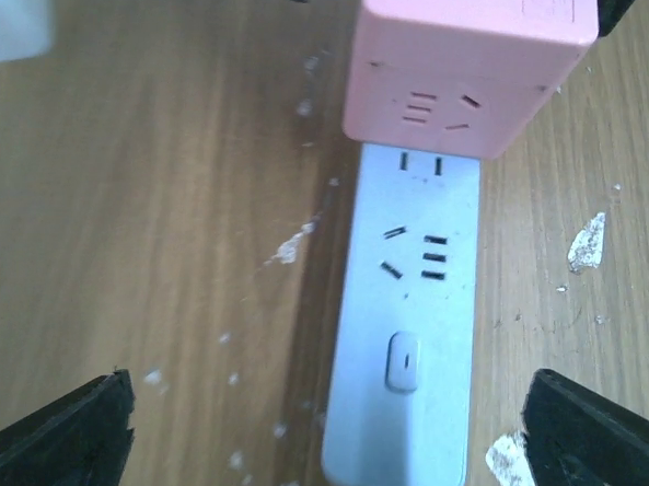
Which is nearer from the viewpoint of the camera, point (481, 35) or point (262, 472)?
point (481, 35)

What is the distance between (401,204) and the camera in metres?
0.152

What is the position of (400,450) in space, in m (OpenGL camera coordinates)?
(0.023, -0.062, -0.127)

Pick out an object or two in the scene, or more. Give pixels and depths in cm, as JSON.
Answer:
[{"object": "pale blue plastic socket strip", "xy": [413, 308], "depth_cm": 14.0}]

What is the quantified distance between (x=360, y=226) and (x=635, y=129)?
0.148 metres

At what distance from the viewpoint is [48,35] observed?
0.201 m

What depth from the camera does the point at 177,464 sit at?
14.9 cm

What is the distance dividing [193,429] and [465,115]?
0.464 ft

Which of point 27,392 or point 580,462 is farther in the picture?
point 27,392

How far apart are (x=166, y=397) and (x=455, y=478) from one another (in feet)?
0.334

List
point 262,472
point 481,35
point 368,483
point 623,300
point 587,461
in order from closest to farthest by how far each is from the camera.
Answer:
point 587,461 < point 481,35 < point 368,483 < point 262,472 < point 623,300

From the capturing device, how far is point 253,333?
0.536 ft

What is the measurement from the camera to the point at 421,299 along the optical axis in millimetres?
141

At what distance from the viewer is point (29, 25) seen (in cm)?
18.9

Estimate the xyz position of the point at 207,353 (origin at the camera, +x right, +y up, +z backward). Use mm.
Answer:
(-44, -41, -161)

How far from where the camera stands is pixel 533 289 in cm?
17.3

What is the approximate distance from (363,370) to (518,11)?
10.7cm

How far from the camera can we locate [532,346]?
0.543 ft
